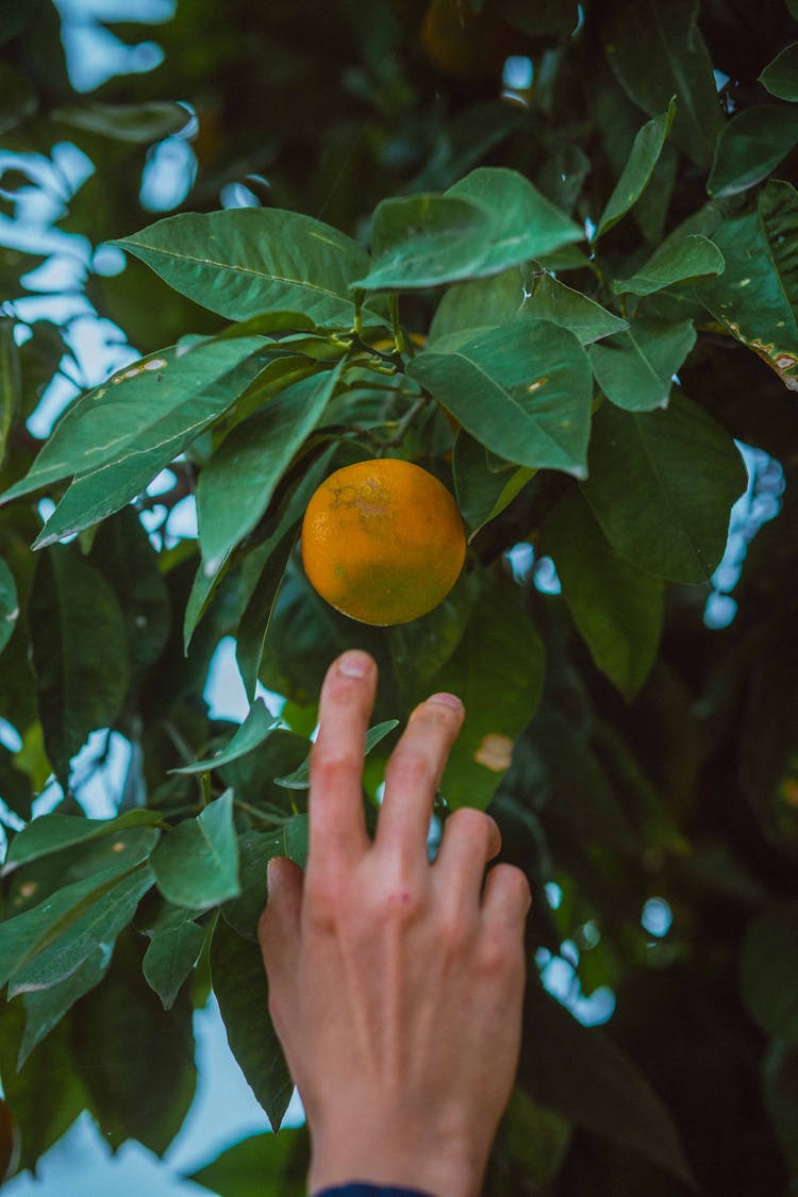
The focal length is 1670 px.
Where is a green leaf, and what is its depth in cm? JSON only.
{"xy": [253, 261], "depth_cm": 66.3}
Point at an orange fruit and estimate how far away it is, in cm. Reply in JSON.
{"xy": [383, 542], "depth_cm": 65.7}
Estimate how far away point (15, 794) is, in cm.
84.8
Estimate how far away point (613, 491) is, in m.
0.704
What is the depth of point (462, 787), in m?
0.780
